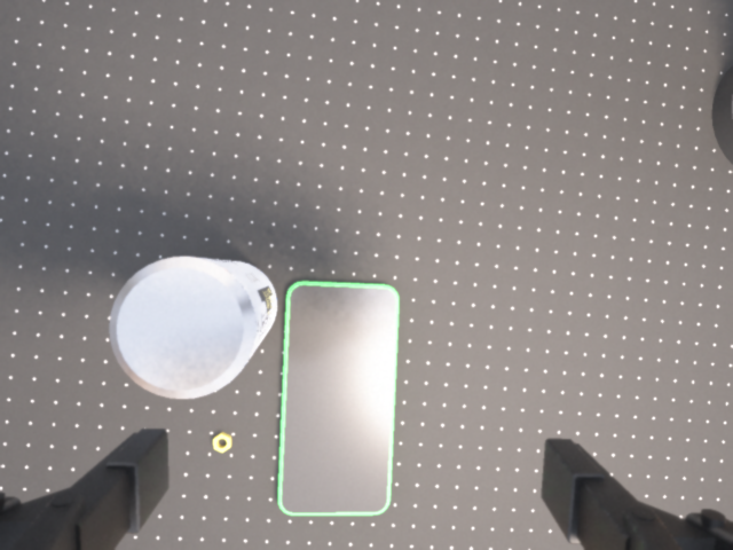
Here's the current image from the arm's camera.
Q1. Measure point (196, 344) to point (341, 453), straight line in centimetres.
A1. 16.4

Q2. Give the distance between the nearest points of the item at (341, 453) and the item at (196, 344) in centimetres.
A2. 0.6

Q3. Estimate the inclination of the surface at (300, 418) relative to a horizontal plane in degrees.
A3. 0

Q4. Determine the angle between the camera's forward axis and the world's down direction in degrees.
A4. 6

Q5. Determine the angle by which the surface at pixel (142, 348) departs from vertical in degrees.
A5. 90

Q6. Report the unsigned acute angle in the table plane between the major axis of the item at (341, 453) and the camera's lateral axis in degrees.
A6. 87

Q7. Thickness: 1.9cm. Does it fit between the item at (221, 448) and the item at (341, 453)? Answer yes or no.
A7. yes

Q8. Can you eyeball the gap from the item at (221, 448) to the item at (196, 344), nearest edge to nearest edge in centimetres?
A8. 5.2

